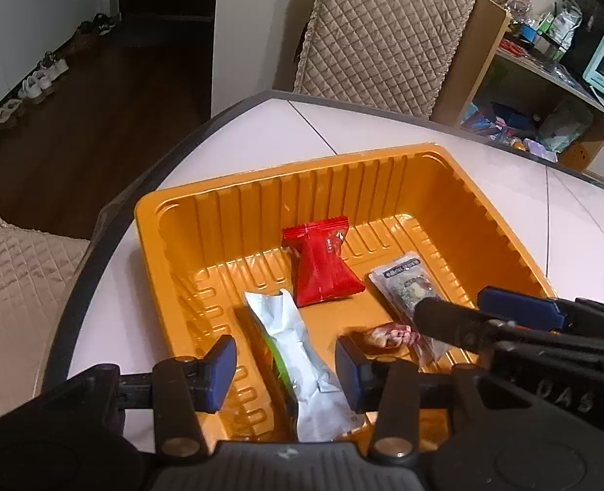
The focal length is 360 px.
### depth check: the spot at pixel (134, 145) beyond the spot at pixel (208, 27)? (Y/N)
N

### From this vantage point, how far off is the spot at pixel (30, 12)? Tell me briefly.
Roughly 1.32 metres.

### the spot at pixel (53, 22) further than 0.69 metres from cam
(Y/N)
Y

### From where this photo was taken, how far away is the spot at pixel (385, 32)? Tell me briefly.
About 0.87 metres from the camera.

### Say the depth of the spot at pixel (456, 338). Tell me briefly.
I'd estimate 0.16 metres.

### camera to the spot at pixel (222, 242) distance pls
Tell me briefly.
Approximately 0.27 metres.

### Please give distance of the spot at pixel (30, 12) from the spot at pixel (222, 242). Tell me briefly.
Around 2.28 metres, point to point.

